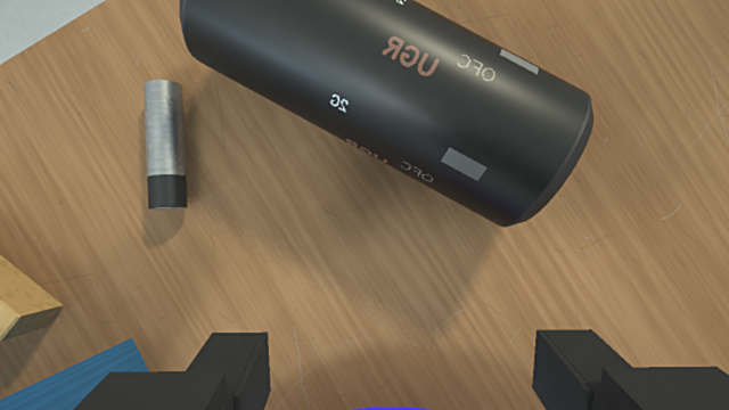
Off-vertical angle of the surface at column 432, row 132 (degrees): 56 degrees
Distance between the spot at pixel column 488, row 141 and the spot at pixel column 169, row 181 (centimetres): 11.8 cm
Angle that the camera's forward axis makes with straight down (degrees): 3 degrees
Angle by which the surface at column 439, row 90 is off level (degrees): 9 degrees
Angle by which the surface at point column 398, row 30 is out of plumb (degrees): 76 degrees
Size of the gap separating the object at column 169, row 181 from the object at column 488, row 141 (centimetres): 1.6 cm
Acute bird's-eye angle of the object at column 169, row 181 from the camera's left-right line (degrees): 86 degrees
